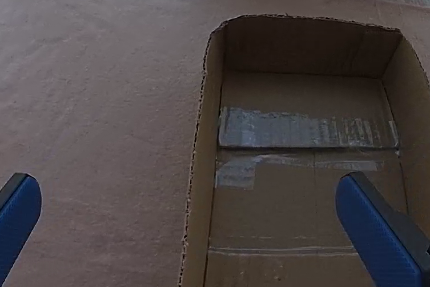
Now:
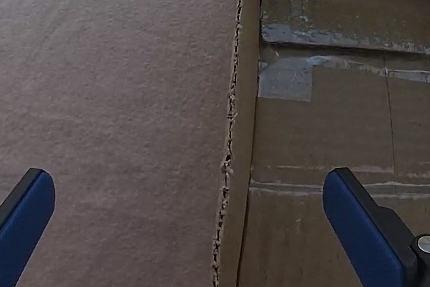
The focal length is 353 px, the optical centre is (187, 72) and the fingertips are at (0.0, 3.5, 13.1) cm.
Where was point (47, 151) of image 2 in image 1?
[63, 225]
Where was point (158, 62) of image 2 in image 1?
[142, 161]
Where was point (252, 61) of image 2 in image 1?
[209, 160]
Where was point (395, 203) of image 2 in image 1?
[316, 260]
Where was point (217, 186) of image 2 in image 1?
[186, 250]
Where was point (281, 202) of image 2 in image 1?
[230, 260]
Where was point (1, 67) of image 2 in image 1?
[21, 159]
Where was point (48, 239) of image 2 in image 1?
out of view
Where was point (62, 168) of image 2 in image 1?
[75, 237]
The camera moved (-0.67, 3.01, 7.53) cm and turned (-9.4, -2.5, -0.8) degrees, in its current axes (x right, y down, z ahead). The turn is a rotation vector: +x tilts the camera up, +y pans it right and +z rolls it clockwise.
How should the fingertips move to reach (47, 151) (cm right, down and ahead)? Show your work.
Same point in image 1: (63, 225)
Lens distortion: too large to triangulate
Depth ≈ 18.2 cm
Right of the camera ≈ -7.8 cm
Down from the camera ≈ 4.4 cm
From the fingertips = (right, down, depth) − fingertips = (-7.8, 4.4, 18.2) − (0.0, 3.5, 13.1) = (-7.8, 0.9, 5.1) cm
Between the fingers? no
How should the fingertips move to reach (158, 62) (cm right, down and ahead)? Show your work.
Same point in image 1: (142, 161)
Lens distortion: too large to triangulate
Depth ≈ 20.5 cm
Right of the camera = (x − centre x) × depth ÷ focal length = (158 − 187) × 20.5 ÷ 353 = -1.7 cm
Down from the camera = (y − centre y) × depth ÷ focal length = (62 − 72) × 20.5 ÷ 353 = -0.6 cm
From the fingertips = (right, down, depth) − fingertips = (-1.7, -0.6, 20.5) − (0.0, 3.5, 13.1) = (-1.7, -4.1, 7.4) cm
Between the fingers? no
